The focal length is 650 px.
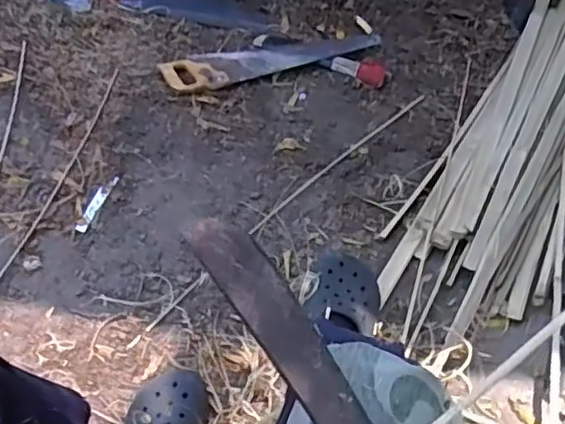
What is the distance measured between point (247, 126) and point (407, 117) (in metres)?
0.367

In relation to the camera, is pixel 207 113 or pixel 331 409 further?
pixel 207 113

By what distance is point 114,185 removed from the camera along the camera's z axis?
1.344 m

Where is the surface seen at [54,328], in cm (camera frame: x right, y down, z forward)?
(-38.9, 20.0, 109.9)

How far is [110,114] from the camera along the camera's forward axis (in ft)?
4.820

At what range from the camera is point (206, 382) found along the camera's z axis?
1.012 meters

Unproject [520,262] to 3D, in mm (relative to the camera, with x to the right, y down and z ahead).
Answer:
(449, 96, 1208)

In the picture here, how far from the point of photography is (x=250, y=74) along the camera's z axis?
156.6 centimetres

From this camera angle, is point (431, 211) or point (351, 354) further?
point (431, 211)

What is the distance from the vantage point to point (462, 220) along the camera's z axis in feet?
4.141

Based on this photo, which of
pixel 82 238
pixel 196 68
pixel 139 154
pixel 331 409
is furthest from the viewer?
pixel 196 68

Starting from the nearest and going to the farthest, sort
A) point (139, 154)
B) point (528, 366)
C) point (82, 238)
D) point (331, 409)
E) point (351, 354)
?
point (331, 409), point (351, 354), point (528, 366), point (82, 238), point (139, 154)

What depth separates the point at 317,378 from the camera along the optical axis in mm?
437

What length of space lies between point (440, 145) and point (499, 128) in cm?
12.9

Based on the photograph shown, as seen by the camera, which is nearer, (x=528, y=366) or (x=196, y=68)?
(x=528, y=366)

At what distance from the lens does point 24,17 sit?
1604 millimetres

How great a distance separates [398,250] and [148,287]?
1.562 ft

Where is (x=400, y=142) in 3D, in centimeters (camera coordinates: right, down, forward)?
(26.5, -15.3, 147.0)

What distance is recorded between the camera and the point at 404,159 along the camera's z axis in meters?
1.445

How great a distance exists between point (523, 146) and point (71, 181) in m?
0.941

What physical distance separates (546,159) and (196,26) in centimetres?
89.3

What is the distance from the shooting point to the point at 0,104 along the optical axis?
1460 mm

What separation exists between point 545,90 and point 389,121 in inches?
14.02
